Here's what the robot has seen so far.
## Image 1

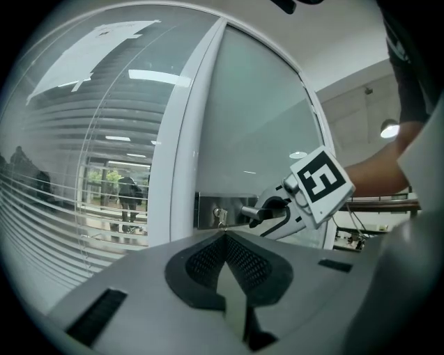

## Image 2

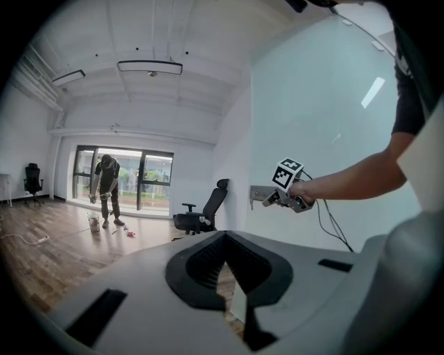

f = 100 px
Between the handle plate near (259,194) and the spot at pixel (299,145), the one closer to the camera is the spot at pixel (299,145).
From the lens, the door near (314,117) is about 331 millimeters away.
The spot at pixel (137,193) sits 2574 millimeters from the camera.
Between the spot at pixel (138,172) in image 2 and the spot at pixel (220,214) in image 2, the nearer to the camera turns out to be the spot at pixel (220,214) in image 2.
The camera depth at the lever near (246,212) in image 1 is 208 millimeters.
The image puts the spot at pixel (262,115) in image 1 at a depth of 309 millimeters.
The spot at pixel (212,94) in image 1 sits 234 millimeters from the camera.
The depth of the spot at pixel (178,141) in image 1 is 147 millimeters.
